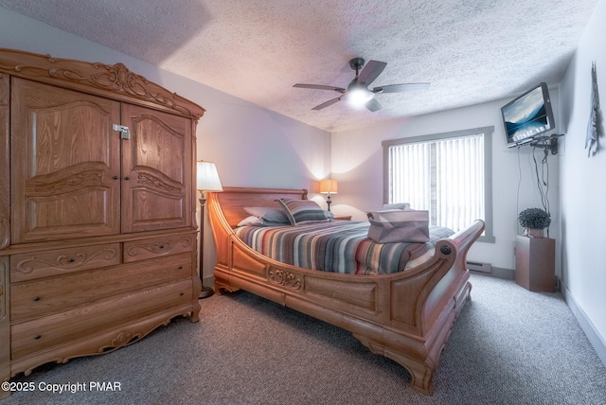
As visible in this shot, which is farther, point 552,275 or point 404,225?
point 552,275

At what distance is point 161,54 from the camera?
8.04ft

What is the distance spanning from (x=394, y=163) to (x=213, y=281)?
365 centimetres

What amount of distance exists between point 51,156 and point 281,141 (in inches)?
118

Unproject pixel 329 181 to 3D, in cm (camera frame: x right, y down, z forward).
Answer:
(51, -42, 471)

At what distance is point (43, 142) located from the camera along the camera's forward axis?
1.48 m

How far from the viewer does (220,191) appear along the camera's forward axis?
2.83 m

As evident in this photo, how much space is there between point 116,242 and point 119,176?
481 mm

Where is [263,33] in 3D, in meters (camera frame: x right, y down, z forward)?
(-0.34, -1.47, 2.10)

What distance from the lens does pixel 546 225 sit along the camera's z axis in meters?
2.91

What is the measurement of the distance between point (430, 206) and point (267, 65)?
340 cm

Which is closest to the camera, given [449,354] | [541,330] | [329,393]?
[329,393]

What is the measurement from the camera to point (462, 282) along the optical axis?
2.35 m

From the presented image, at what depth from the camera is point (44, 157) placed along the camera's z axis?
1.48 m

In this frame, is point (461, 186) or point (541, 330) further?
point (461, 186)

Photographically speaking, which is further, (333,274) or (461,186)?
(461,186)

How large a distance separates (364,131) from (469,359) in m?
4.04

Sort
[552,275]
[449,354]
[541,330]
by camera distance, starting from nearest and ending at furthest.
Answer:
[449,354]
[541,330]
[552,275]

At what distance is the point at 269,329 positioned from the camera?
2062mm

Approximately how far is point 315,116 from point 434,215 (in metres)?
2.67

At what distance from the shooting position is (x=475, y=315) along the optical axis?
232 centimetres

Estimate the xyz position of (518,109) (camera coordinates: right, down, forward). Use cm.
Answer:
(271, -117, 303)

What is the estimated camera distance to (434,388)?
1.40 m
